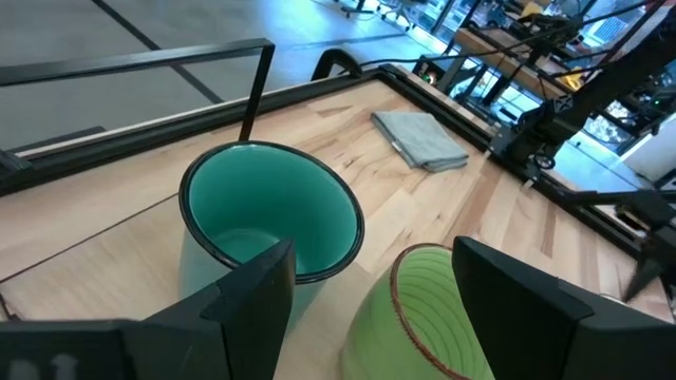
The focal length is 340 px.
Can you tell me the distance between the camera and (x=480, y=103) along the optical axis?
3.37 m

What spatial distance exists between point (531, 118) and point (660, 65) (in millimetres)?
221

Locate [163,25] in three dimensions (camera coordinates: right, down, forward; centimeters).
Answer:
(-120.8, -113.8, 229.9)

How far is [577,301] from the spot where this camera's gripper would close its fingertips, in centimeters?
5.7

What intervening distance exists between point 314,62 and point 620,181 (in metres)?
3.32

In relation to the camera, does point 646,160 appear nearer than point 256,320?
No

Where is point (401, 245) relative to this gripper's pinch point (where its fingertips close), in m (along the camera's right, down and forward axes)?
(0.069, 0.048, 0.336)

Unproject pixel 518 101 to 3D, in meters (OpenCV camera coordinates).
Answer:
(1.801, -0.935, 3.467)

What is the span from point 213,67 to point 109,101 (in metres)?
0.76

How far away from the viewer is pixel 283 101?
55.4 centimetres

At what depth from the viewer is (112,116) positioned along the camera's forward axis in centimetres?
155.7

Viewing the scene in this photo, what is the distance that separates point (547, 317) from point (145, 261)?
31.4 centimetres

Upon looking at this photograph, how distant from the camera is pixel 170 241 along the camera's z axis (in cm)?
31.8

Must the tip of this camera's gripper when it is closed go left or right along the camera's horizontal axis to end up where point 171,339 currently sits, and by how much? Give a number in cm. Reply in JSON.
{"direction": "left", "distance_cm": 3.2}

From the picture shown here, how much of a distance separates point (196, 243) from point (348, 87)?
0.60 m

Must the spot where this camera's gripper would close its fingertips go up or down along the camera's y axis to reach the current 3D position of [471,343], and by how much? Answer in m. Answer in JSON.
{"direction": "down", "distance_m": 0.083}

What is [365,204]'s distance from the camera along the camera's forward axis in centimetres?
47.3

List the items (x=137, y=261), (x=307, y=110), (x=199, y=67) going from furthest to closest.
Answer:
(x=199, y=67) > (x=307, y=110) > (x=137, y=261)

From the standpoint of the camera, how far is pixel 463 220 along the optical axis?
1.794ft

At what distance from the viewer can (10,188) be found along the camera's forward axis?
0.946 ft

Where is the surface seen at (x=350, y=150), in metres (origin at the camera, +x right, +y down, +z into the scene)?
(0.014, -0.069, 0.552)

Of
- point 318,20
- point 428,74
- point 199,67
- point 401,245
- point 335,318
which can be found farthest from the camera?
point 318,20

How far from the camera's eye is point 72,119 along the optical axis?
1450 mm

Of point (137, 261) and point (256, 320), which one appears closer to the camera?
point (256, 320)

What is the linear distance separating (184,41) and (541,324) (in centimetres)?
267.3

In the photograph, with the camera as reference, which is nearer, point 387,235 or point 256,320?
point 256,320

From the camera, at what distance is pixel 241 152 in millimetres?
233
